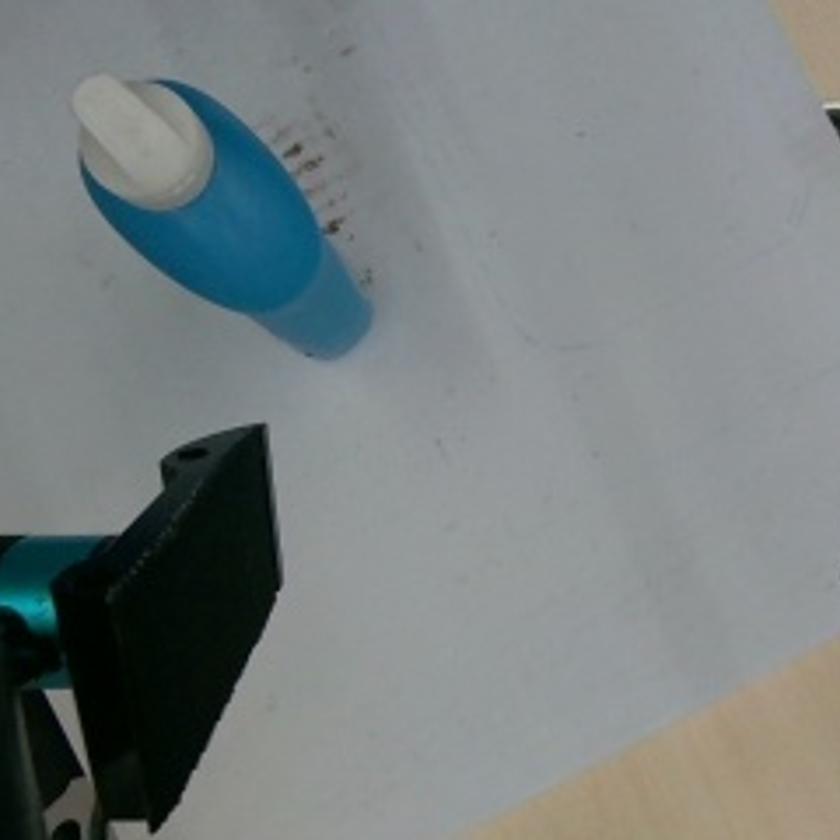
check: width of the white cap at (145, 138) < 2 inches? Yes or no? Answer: yes
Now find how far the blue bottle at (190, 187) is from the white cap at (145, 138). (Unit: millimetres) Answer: As the crow flies, the white cap at (145, 138) to the blue bottle at (190, 187) is 18 millimetres.
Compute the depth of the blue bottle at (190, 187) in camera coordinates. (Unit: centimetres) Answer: Looking through the camera, the blue bottle at (190, 187) is about 21.5 centimetres away.
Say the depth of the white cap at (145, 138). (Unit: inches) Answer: The range from the camera to the white cap at (145, 138) is 7.9 inches.
